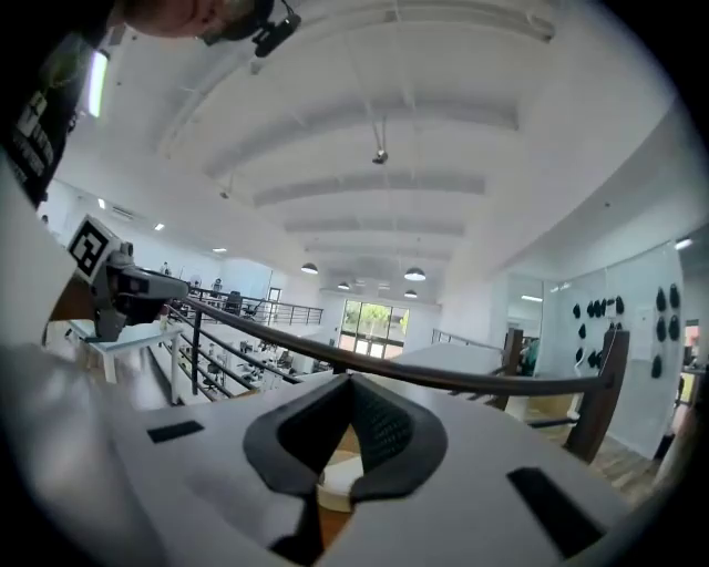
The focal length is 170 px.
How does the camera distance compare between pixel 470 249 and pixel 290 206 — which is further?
pixel 290 206

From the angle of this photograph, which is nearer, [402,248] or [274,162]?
[274,162]

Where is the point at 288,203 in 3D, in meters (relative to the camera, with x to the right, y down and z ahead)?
(-1.673, -2.081, 3.793)

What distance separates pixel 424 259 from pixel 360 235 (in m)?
2.237

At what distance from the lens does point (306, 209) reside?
4054 millimetres

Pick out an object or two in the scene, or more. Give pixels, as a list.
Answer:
- container (338, 480)

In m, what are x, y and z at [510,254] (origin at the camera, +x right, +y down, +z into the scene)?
(1.916, -0.395, 1.619)

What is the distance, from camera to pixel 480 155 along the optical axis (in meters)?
1.724

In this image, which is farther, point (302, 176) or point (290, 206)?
point (290, 206)

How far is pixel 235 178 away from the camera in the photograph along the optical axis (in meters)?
2.843

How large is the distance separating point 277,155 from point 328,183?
1138 millimetres

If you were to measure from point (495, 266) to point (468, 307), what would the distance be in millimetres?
1647

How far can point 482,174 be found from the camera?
2050mm

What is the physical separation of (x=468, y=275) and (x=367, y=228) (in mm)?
2717

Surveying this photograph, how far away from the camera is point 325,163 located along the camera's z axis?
2549 millimetres

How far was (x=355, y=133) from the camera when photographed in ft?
6.095

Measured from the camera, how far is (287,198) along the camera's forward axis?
3.431 m

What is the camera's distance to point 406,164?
2.326 meters
